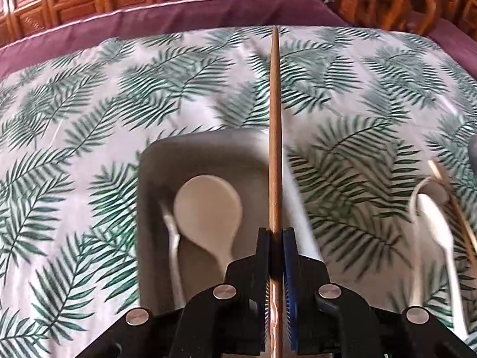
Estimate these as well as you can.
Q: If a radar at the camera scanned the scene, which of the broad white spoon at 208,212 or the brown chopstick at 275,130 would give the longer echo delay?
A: the broad white spoon
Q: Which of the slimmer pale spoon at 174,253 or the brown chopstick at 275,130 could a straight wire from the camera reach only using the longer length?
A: the slimmer pale spoon
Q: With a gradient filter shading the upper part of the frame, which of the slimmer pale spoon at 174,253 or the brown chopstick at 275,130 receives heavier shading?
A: the brown chopstick
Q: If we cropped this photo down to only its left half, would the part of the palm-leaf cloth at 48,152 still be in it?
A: yes
